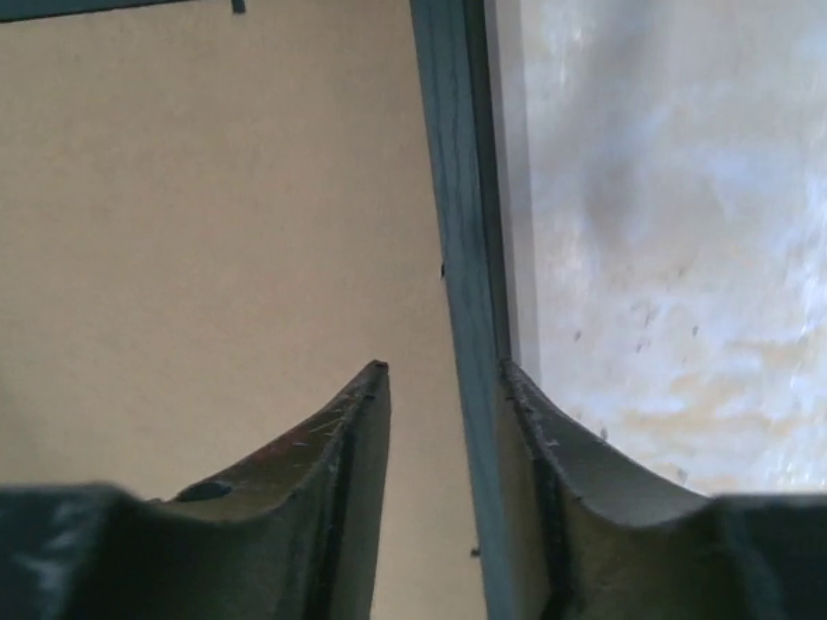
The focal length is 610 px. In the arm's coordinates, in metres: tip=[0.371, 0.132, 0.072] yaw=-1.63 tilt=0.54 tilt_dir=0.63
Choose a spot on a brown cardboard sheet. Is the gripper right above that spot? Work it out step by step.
Brown cardboard sheet: pixel (152, 243)
Spot straight below the gripper: (499, 288)
Error right in the picture: about -0.144 m
Error up in the picture: about -0.009 m, after correcting for the viewing angle (in raw pixels, the point is above the landing spot)
Picture right, in the arm's axes = (cos(yaw), sin(yaw)) = (cos(-1.63), sin(-1.63)) = (-0.059, -0.998)
Picture up, in the arm's axes = (-sin(yaw), cos(yaw)) = (0.998, -0.059)
Move = error right * picture right + error up * picture up = -0.144 * (-0.059, -0.998) + (-0.009) * (0.998, -0.059) = (0.000, 0.144) m
Goal = tip + move = (0.371, 0.132) + (0.000, 0.144) = (0.371, 0.276) m
Distance to move = sqrt(0.000^2 + 0.144^2) = 0.144 m
Lined up (within 0.02 m)? 0.144 >= 0.02, so no
